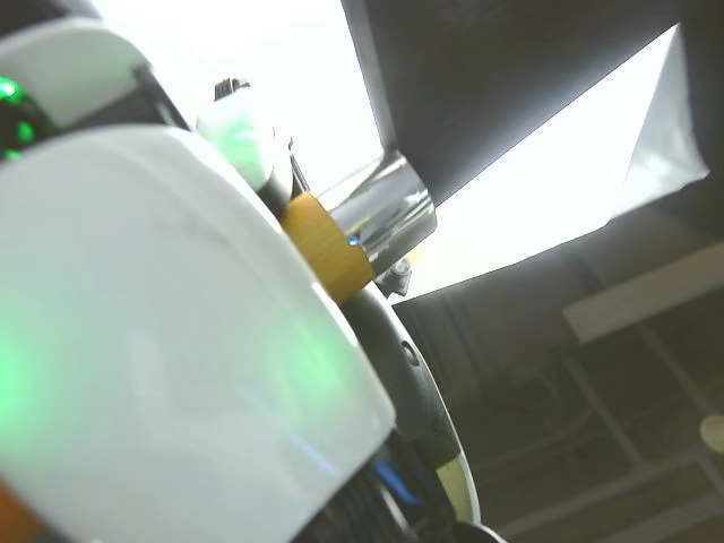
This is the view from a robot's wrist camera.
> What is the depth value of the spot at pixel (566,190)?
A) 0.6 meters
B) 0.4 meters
A)
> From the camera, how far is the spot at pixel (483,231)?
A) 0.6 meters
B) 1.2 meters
A)
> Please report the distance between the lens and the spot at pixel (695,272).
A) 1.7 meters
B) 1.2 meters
A)
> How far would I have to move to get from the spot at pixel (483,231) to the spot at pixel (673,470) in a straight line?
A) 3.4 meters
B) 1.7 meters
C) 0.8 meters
B)
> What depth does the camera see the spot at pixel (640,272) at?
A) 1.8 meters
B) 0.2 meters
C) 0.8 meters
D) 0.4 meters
A)
